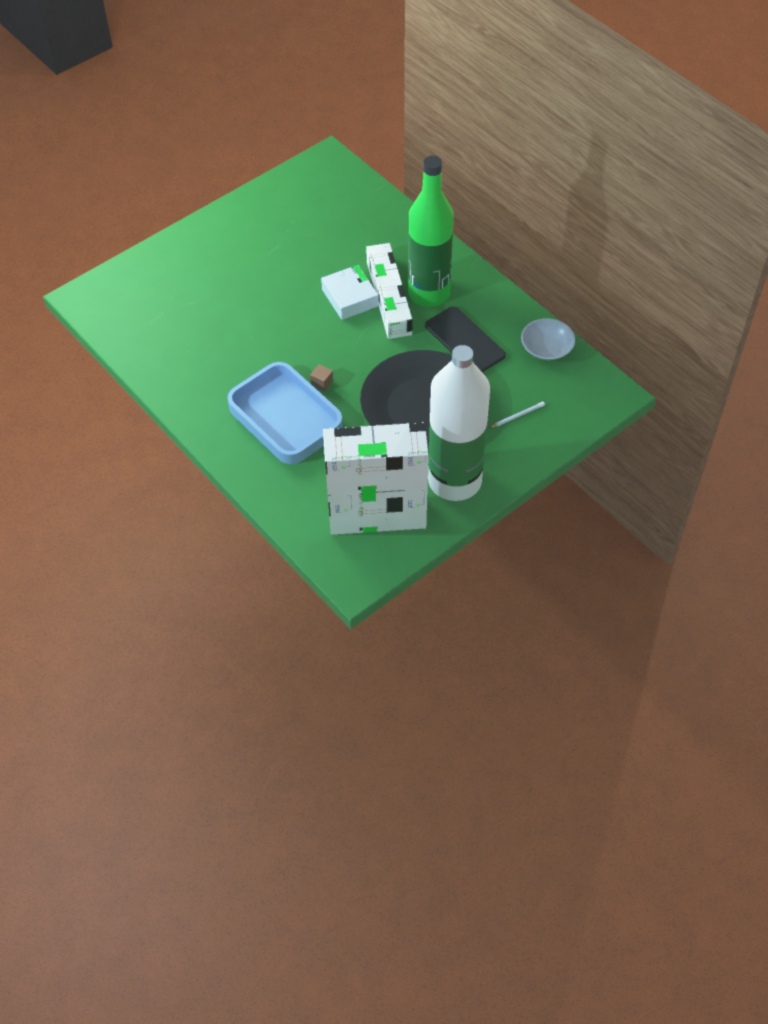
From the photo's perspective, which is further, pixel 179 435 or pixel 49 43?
pixel 49 43

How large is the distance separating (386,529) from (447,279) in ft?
1.68

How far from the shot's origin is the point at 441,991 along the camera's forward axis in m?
2.43

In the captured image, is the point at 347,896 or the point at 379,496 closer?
the point at 379,496

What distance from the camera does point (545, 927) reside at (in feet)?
8.18

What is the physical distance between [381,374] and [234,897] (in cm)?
104.1

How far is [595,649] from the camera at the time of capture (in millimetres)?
2823

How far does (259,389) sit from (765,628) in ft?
4.15

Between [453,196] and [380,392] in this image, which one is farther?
[453,196]

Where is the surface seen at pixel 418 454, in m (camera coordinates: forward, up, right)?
(1.957, 0.085, 0.051)

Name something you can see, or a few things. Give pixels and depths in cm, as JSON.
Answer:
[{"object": "tray", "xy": [284, 412], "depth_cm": 225.0}, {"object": "box", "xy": [376, 477], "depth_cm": 199.4}]

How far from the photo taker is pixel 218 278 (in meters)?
2.43

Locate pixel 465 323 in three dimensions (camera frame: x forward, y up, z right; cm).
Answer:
(235.3, 33.4, 14.4)

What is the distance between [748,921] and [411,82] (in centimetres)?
176.4

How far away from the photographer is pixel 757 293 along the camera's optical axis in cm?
223.3

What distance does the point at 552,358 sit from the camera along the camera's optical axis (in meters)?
2.29

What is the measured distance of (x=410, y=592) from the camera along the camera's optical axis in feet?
9.53

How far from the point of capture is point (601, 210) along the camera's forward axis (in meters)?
2.43
